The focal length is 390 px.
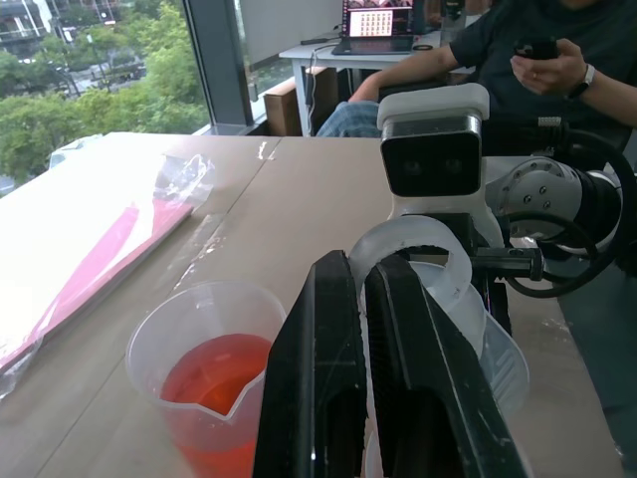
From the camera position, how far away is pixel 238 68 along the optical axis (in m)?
1.064

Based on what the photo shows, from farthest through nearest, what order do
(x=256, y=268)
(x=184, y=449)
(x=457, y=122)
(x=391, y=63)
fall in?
(x=391, y=63), (x=256, y=268), (x=184, y=449), (x=457, y=122)

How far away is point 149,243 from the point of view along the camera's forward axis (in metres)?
0.437

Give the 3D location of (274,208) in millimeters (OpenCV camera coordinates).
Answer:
(-62, -36, 499)

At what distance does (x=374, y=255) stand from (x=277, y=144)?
58.7 centimetres

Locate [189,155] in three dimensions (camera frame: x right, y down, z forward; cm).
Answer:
(-21.3, -12.9, 63.1)

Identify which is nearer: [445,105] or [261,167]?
[445,105]

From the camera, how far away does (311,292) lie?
75 mm

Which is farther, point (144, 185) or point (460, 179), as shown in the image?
point (144, 185)

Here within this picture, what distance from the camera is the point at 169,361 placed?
254 millimetres

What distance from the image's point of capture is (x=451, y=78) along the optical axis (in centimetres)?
105.0

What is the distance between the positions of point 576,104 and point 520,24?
0.252m

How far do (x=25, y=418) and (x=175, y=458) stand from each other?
12.5 cm

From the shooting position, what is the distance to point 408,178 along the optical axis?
18.3 cm

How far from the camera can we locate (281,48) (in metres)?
1.176

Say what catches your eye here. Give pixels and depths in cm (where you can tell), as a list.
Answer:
- translucent plunger ring [413, 240]
- seated person [518, 60]: 81.3 cm

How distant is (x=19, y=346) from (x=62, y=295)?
0.184 feet

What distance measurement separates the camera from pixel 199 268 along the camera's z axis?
419 millimetres
